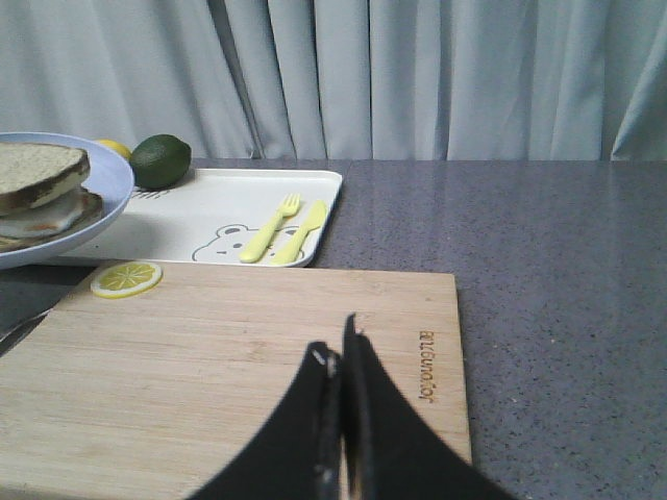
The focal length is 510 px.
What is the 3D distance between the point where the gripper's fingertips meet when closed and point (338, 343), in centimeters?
24.7

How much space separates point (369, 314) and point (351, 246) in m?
0.14

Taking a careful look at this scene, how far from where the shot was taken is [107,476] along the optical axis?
277 millimetres

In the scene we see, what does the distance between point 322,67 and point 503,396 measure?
21.20 inches

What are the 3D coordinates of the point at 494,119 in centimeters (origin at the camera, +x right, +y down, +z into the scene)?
(23.1, -16.7, 72.6)

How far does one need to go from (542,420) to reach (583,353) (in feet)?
0.26

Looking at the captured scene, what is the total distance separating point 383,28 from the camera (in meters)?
0.68

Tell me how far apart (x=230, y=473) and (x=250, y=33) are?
0.73 m

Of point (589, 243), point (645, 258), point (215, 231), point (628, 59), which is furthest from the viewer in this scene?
point (628, 59)

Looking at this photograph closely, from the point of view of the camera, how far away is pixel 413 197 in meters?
0.64

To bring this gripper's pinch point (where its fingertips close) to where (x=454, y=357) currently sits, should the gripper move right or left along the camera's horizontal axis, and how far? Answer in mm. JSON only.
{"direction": "right", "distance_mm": 81}

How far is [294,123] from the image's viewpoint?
0.77 m

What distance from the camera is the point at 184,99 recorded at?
0.79 m

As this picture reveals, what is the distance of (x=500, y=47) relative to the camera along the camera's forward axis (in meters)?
0.68

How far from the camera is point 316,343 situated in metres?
0.11

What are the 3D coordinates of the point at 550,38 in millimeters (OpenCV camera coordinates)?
(286, -259, 671)

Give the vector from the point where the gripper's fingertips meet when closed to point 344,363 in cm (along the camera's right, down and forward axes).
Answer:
(0.0, -0.8, -1.7)

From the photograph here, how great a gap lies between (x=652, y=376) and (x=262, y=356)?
0.868 feet

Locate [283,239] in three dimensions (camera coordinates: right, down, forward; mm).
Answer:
(-49, 1, 547)

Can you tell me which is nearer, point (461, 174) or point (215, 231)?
point (215, 231)

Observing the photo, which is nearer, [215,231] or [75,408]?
[75,408]

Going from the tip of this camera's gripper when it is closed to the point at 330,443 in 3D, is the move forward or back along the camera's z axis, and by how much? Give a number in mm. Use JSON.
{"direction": "back", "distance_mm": 40}

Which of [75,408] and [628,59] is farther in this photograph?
[628,59]

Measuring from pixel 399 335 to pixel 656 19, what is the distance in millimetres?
564

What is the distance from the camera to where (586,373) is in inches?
13.91

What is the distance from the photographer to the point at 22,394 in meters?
0.34

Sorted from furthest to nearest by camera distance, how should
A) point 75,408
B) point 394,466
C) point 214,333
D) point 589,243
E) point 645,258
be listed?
point 589,243, point 645,258, point 214,333, point 75,408, point 394,466
